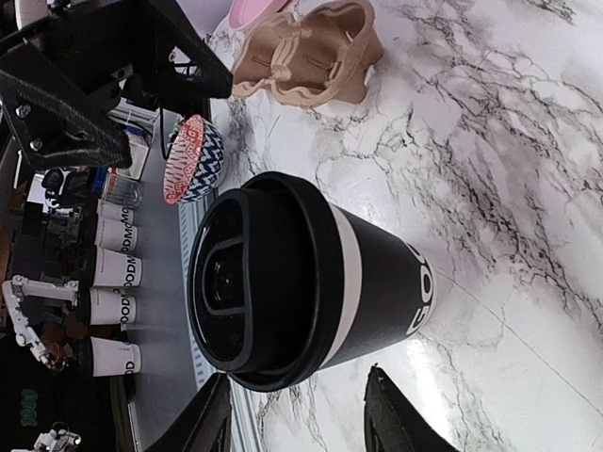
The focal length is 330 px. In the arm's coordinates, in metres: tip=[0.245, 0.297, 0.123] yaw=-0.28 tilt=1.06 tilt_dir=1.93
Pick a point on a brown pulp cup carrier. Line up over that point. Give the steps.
Brown pulp cup carrier: pixel (311, 61)
Spot straight below the gripper: (302, 387)
Gap right in the image ≈ -0.066 m (measured parallel to the ground, though from here the point appears right of the landing spot)
Gap up in the image ≈ 0.249 m
Image right, in the arm's axes = (cos(yaw), sin(yaw)) = (cos(-0.28), sin(-0.28)) = (0.961, -0.276)
Image up, in the arm's axes = (-sin(yaw), cos(yaw)) = (0.276, 0.961)
Move = gap right · image right + gap up · image up = -0.066 · (0.961, -0.276) + 0.249 · (0.276, 0.961) = (0.005, 0.258) m
Goal = tip + move = (0.245, 0.297) + (0.005, 0.258) = (0.250, 0.555) m
Distance to move = √(0.005² + 0.258²) = 0.258 m
Lined up before moving (within 0.02 m)? 0.258 ≥ 0.02, so no
